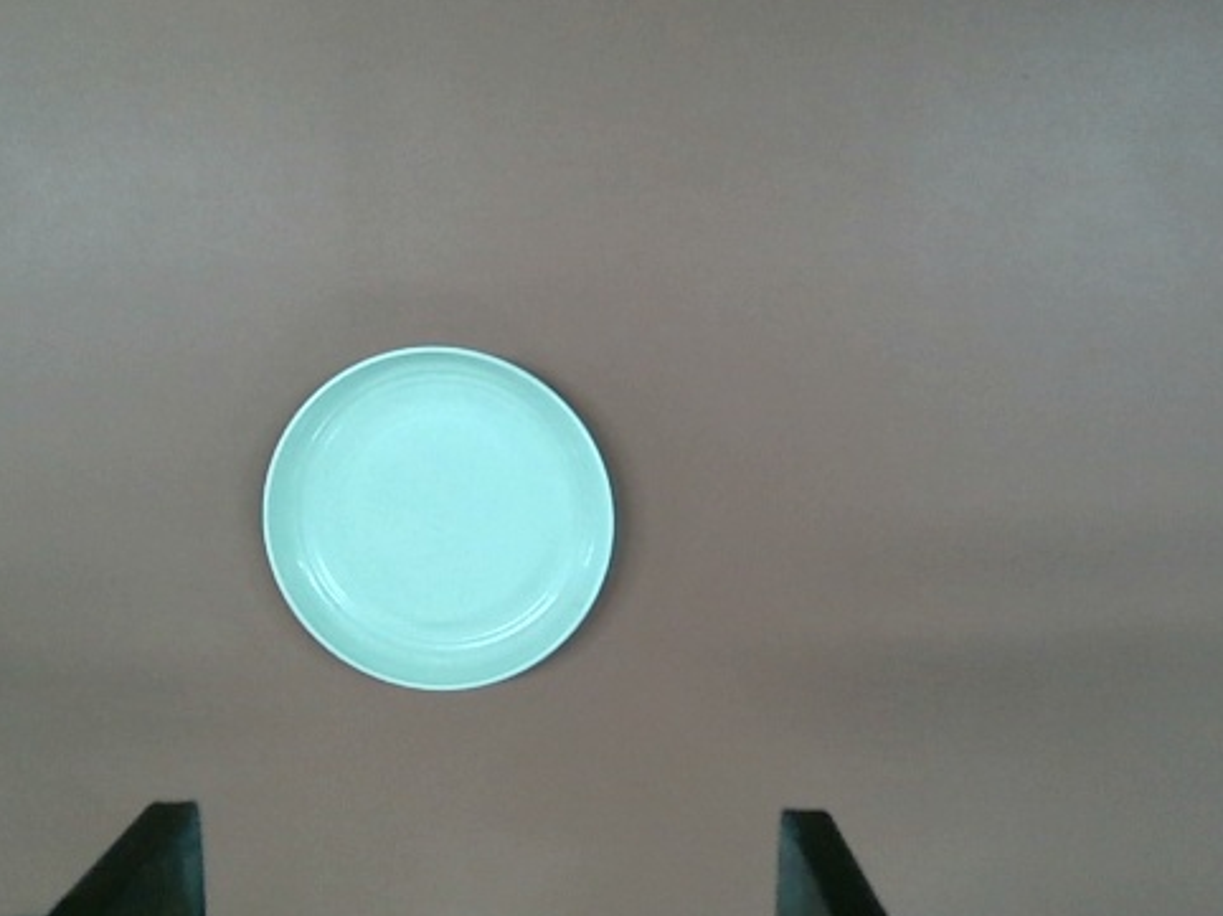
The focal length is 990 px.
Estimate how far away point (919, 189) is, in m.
0.541
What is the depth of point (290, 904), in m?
0.622
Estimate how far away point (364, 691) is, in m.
0.597
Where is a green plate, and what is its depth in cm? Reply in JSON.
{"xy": [440, 521], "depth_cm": 57.2}
